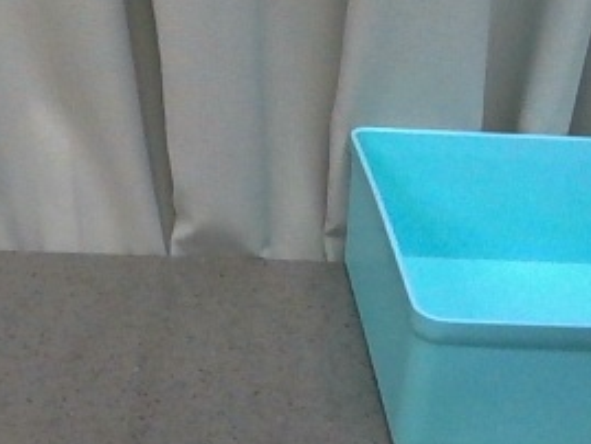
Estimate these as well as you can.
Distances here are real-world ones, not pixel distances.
Between the spot at pixel column 587, row 300 and the spot at pixel column 409, row 170, the distance is 16.1 cm.
The straight-line distance between the spot at pixel column 418, row 212 and the spot at pixel column 60, row 126 is 27.0 cm.
Relative to the camera, the spot at pixel column 60, row 126 sits at a depth of 62.3 cm.
The vector from the spot at pixel column 526, row 346 to the spot at pixel column 130, row 311 has a length of 27.4 cm.
Along the camera's viewing axis, the spot at pixel column 587, row 300 is 66.6 cm out.
Comparing the spot at pixel column 99, row 97 and the spot at pixel column 526, row 346, the more distant object is the spot at pixel column 99, row 97.
